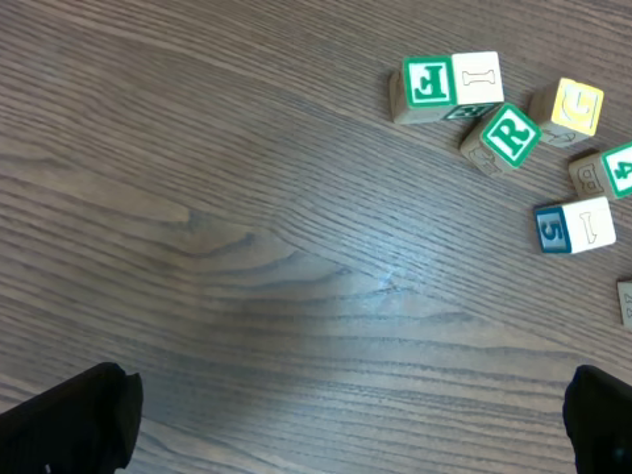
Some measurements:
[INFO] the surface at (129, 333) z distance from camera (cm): 25
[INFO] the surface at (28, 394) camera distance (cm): 24
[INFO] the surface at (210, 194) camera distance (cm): 26
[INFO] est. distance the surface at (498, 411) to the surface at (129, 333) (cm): 23
